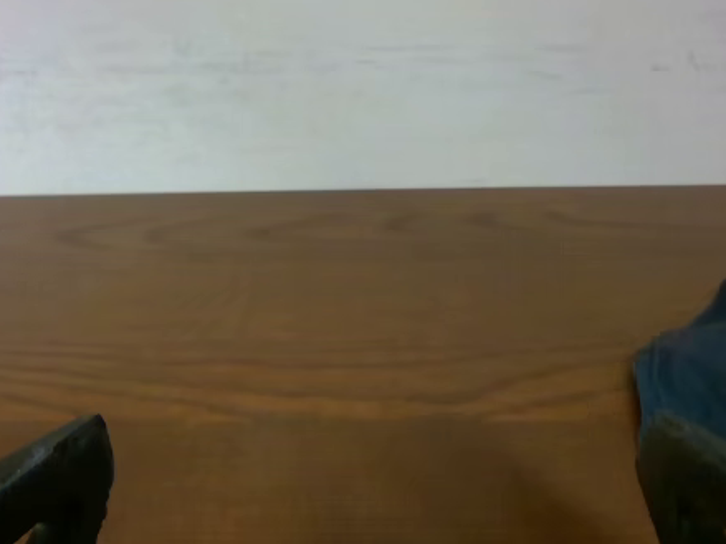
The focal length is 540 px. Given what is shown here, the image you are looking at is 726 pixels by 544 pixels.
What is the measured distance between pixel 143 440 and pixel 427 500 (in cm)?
16.7

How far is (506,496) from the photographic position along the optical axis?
0.28 metres

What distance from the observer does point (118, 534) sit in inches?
10.43

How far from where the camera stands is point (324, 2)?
20.07 inches

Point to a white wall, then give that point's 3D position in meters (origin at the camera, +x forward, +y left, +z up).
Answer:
[376,65], at (0.539, -0.014, 0.210)

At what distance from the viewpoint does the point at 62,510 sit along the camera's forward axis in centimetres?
8.3

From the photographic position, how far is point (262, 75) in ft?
1.80

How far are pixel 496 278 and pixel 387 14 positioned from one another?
10.96 inches

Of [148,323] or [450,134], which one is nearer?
[148,323]

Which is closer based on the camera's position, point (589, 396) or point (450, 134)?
point (589, 396)

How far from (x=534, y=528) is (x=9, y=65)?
2.105ft

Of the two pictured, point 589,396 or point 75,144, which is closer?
point 589,396

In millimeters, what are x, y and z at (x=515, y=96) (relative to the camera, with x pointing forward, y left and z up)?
(549, -158, 182)

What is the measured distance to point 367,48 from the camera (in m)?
0.53

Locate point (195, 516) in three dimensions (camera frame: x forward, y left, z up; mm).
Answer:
(272, 84, -123)

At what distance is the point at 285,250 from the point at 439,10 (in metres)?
0.27

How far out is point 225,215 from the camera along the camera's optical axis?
56.7 cm

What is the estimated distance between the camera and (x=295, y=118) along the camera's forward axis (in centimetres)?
57.0
